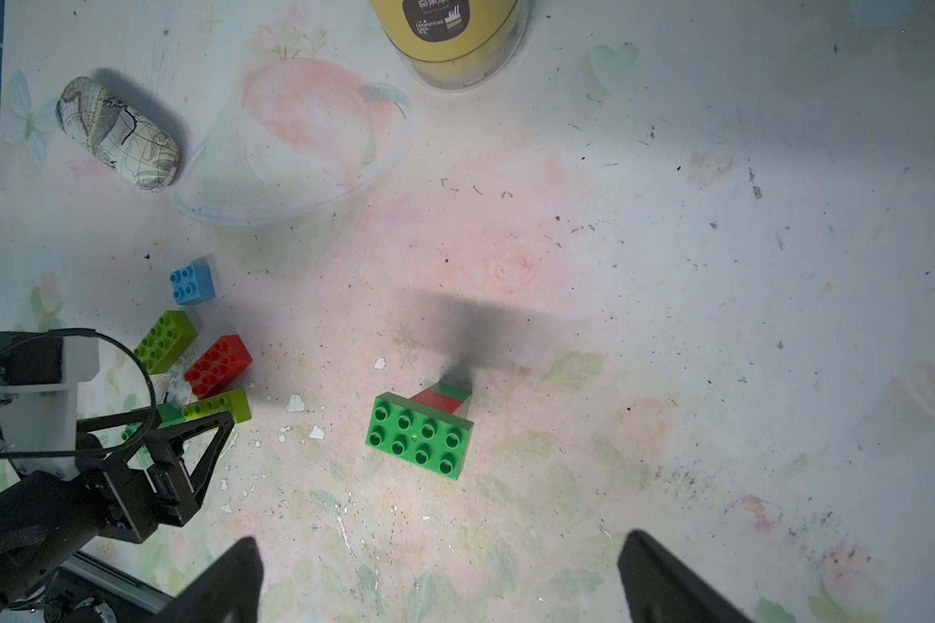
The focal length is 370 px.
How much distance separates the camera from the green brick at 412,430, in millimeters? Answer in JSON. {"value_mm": 230}
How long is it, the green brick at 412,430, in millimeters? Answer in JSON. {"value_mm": 62}
